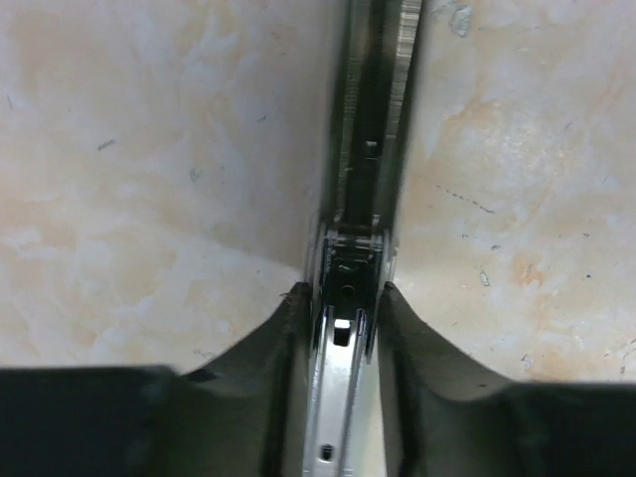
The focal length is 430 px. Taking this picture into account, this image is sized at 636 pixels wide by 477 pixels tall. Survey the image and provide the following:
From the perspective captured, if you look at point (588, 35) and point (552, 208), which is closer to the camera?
point (588, 35)

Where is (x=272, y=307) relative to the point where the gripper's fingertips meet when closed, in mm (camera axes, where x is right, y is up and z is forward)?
(-27, -8, 21)

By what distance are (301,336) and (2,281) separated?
0.146 m

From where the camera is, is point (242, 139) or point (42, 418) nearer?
point (42, 418)

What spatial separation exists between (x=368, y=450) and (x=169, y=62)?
17.8cm

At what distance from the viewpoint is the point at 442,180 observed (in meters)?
0.138

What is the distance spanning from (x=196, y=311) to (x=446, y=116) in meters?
0.120

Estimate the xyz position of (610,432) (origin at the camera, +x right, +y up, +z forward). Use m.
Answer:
(0.021, -0.014, 0.030)

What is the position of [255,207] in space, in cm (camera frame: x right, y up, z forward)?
(-2.1, 1.1, 15.1)

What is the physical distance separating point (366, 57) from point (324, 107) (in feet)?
0.103

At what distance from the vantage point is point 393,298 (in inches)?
4.93

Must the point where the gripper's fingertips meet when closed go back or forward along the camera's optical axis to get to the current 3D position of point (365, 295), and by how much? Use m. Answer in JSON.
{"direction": "back", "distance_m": 0.022}

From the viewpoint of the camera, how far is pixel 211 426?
0.146 feet

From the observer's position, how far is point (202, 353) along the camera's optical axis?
185 mm

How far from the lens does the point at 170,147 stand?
0.478 feet

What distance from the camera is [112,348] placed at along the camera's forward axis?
19.0 cm

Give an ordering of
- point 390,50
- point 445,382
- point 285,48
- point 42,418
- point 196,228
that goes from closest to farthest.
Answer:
point 42,418
point 445,382
point 390,50
point 285,48
point 196,228

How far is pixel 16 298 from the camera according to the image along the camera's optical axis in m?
0.184

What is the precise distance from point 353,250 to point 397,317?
0.022 m

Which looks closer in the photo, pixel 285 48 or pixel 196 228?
pixel 285 48

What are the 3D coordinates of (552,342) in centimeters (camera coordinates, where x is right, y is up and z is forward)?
(9.1, -4.0, 16.0)

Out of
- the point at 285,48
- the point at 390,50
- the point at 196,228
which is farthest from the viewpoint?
the point at 196,228

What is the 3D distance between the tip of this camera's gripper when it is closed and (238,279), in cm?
4.3

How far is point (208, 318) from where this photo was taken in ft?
0.577

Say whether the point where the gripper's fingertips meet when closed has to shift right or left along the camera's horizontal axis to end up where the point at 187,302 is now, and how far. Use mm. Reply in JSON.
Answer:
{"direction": "left", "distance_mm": 61}

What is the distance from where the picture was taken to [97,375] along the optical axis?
34 millimetres

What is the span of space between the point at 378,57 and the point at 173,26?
0.214 ft
